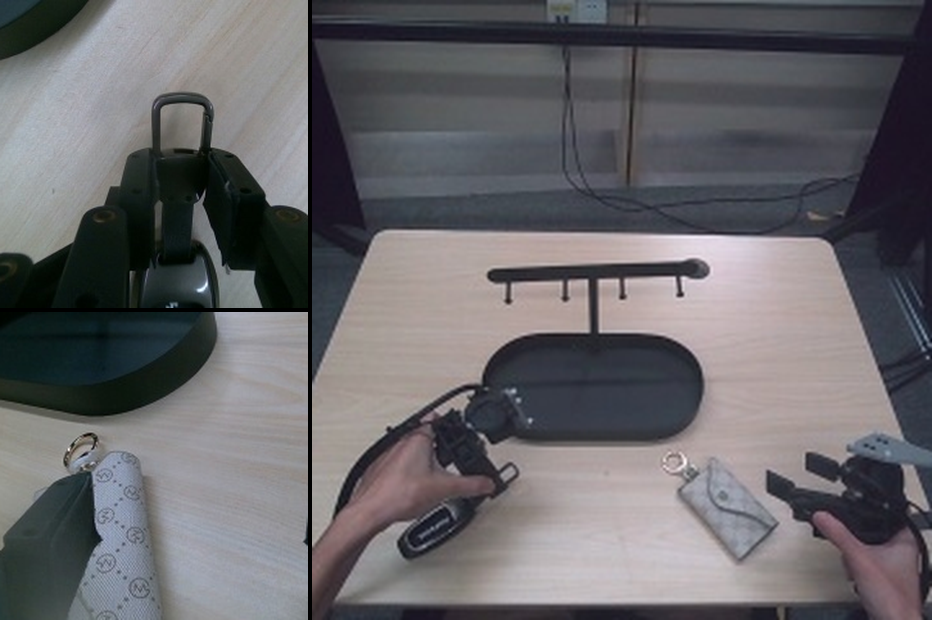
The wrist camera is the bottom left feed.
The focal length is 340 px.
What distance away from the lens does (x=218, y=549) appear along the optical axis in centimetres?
15.9

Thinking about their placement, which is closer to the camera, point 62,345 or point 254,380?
point 254,380

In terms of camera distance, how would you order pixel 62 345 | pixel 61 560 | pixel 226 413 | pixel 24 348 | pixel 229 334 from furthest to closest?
pixel 24 348, pixel 62 345, pixel 229 334, pixel 226 413, pixel 61 560

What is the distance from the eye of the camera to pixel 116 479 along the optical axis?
17.2cm

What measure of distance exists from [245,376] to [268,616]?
0.152m

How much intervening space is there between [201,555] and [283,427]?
0.287 feet

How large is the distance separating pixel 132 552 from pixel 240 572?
0.163 ft

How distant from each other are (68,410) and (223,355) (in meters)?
0.122

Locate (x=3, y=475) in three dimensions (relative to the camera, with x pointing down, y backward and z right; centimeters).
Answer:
(0.7, -24.3, -10.6)

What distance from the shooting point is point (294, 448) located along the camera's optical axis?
0.583ft

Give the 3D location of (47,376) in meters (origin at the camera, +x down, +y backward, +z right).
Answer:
(-0.079, -0.304, -0.094)

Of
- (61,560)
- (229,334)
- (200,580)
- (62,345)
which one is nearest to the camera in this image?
(61,560)

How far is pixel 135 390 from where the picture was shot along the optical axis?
8.93 inches

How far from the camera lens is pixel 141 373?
0.716 ft

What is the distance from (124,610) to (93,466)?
0.105 meters

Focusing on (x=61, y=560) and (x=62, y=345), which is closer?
(x=61, y=560)

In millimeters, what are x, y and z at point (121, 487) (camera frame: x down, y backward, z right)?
(11, -169, -16)

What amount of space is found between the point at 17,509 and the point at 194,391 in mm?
139

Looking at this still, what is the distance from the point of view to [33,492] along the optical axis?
22.3 centimetres

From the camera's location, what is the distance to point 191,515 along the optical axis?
175mm

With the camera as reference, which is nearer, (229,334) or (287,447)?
(287,447)

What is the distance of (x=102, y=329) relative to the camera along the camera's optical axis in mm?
319

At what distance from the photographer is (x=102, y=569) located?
14.1 cm
